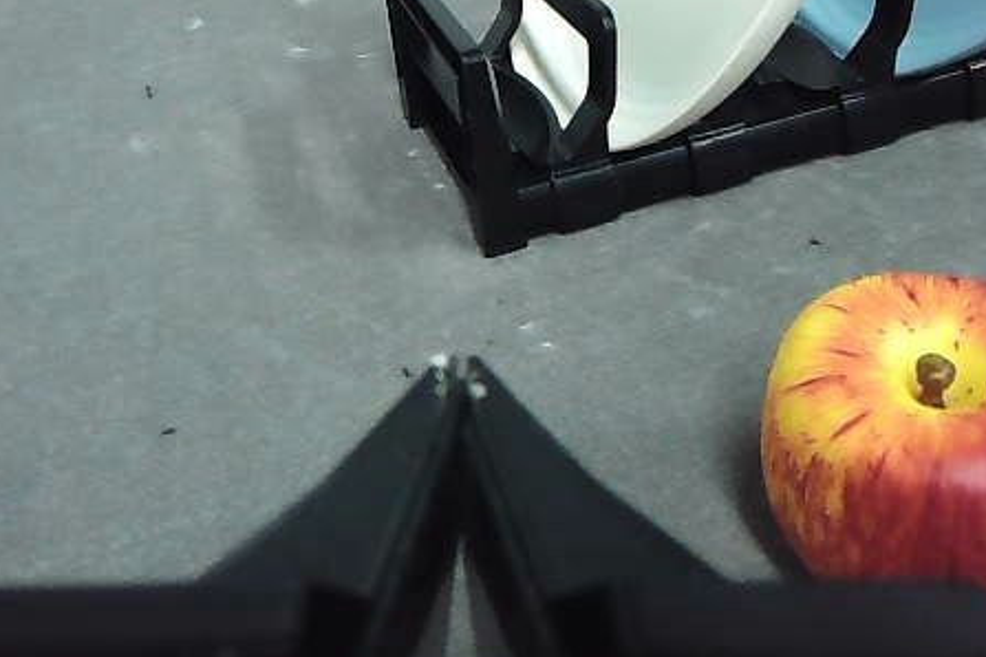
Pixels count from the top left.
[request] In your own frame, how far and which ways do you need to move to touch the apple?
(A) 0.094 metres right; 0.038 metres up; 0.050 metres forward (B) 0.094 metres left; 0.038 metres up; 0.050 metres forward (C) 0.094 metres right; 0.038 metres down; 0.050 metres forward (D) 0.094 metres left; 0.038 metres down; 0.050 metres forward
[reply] C
